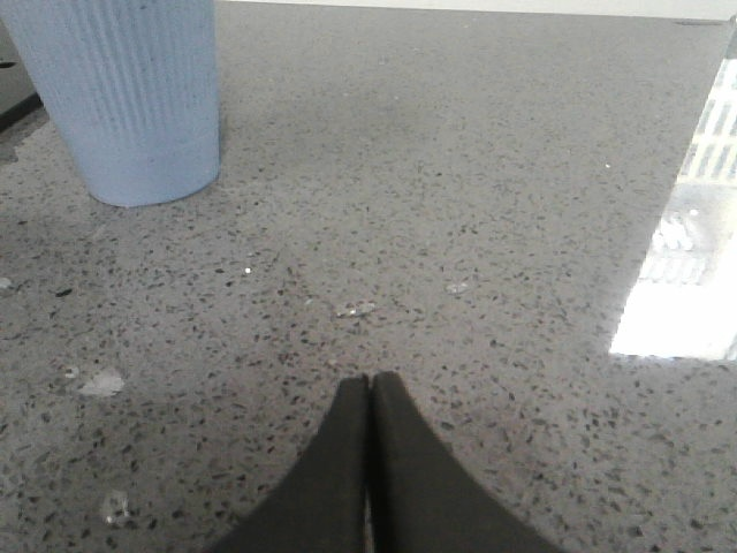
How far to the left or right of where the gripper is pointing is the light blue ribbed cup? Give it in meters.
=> Estimate: 0.085 metres to the left.
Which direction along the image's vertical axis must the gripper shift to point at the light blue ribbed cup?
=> Head up to aim at the light blue ribbed cup.
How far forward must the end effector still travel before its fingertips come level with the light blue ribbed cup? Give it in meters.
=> Roughly 0.110 metres ahead of the tips.
